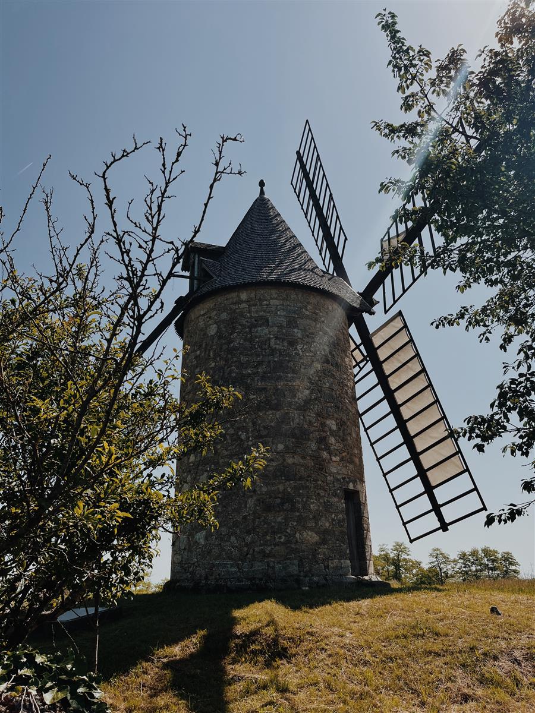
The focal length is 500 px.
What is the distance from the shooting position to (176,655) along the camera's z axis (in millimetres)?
5715

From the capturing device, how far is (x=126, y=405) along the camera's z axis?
4.61 metres

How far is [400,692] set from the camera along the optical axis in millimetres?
4840

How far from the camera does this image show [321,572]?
8172mm

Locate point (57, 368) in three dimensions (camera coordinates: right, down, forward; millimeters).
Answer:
(-1836, 101, 4340)

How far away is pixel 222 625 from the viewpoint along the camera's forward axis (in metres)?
6.29

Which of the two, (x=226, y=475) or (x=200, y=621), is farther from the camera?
(x=200, y=621)

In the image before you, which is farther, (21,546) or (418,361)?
(418,361)

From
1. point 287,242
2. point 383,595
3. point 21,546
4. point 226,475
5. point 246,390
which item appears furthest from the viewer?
point 287,242

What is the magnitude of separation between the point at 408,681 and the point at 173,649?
266cm

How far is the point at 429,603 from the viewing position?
7.05 meters

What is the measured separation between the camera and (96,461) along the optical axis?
10.9 ft

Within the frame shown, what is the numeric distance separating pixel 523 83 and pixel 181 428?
555cm

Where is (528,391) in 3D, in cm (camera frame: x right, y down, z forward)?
(260, 35, 495)

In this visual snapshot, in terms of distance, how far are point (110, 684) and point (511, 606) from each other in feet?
17.2

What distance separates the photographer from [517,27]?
594 cm

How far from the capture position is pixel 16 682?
389 centimetres

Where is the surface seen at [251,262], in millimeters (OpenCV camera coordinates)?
(-353, -2035, 10727)

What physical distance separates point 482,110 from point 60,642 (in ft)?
28.1

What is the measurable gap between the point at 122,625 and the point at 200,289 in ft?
21.2

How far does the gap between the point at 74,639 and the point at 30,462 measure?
423 cm

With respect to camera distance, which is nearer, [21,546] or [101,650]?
[21,546]

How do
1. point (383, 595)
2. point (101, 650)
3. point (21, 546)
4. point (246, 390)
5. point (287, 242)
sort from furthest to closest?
point (287, 242) → point (246, 390) → point (383, 595) → point (101, 650) → point (21, 546)
